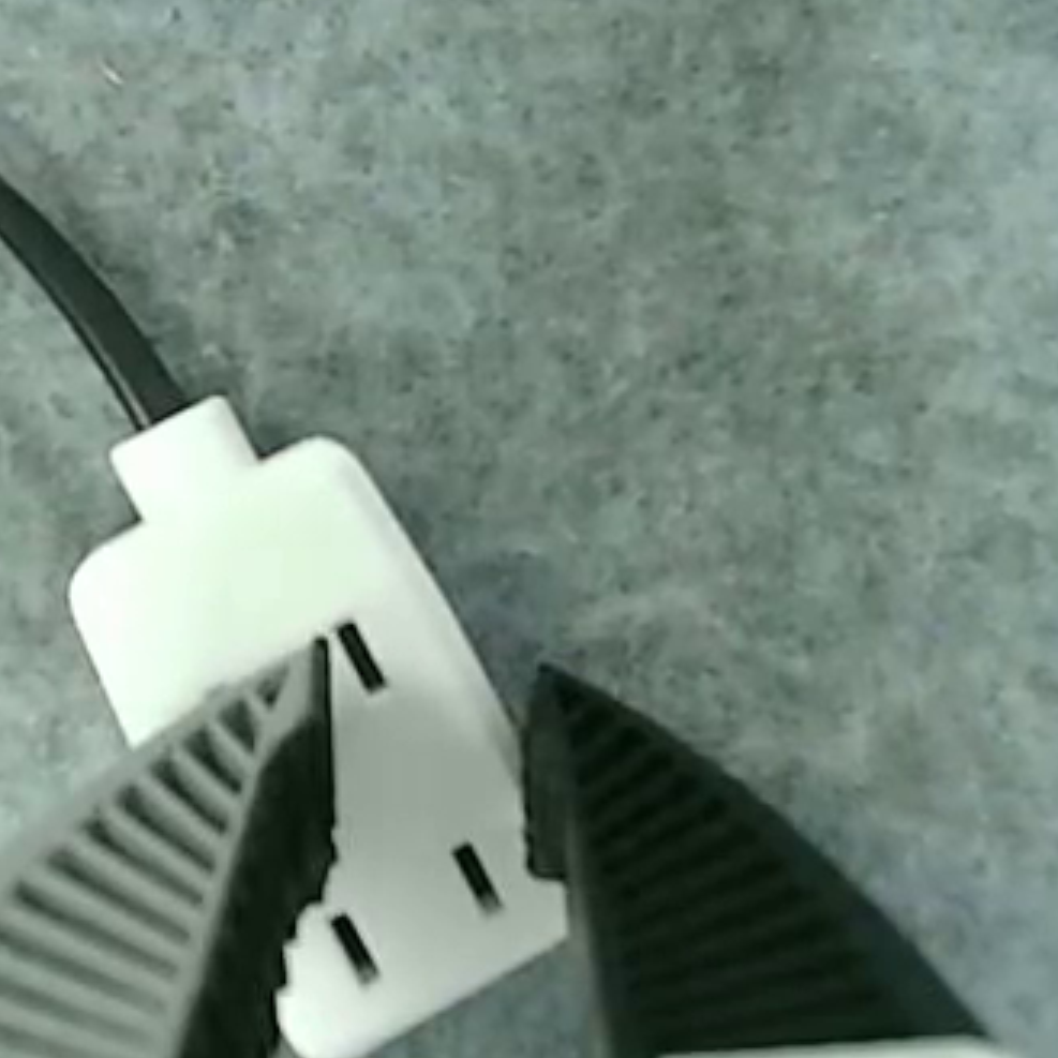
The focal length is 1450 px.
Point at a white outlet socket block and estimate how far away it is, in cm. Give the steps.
Location: (265, 557)
Edges: (155, 426), (463, 994)
Size in pixels = √((463 - 155)² + (994 - 426)²) = 646 px
Physical size ≈ 5.7 cm
Depth = focal length · physical size / size in pixels = 1450 · 5.7 / 646 = 12.8 cm
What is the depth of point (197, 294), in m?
0.138
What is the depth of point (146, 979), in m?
0.084
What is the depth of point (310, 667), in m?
0.122
